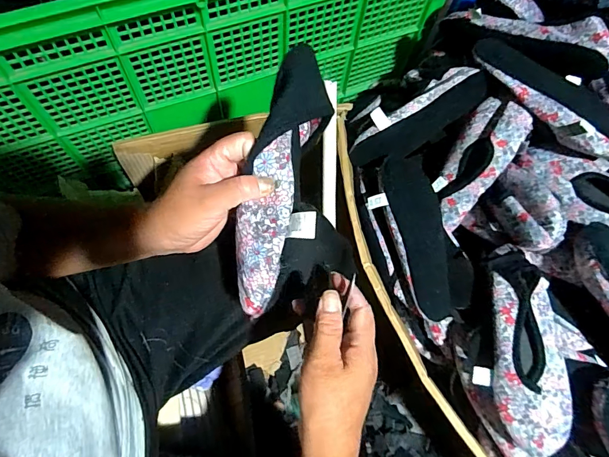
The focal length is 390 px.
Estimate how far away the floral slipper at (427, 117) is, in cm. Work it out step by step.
Edge pixels: (354, 166), (486, 76)
Real size across the view ≈ 27.7 cm
Size in the image = sqrt((486 - 354)^2 + (166 - 76)^2) = 160 px
Distance = focal length * real size / size in the image = 390 * 27.7 / 160 = 67.5 cm
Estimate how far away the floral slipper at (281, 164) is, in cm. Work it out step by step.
Edge pixels: (314, 58), (238, 294)
Real size across the view ≈ 21.2 cm
Size in the image = sqrt((314 - 238)^2 + (294 - 58)^2) = 248 px
Distance = focal length * real size / size in the image = 390 * 21.2 / 248 = 33.3 cm
